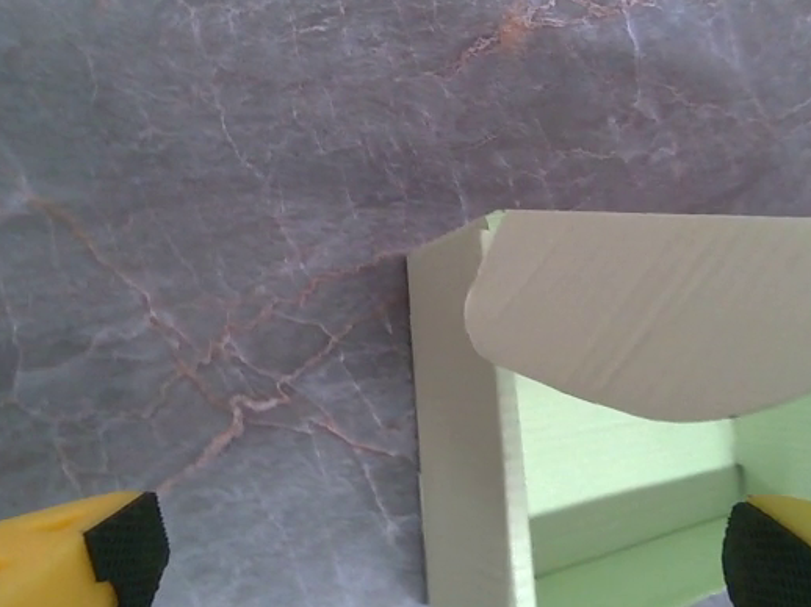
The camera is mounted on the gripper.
Q1. In image terms, is the paper box at (556, 556) left of the end effector? Yes or no?
A1. no

Q2. What depth would a depth sensor at the camera report for the paper box at (556, 556)?
A2. 19.4 centimeters

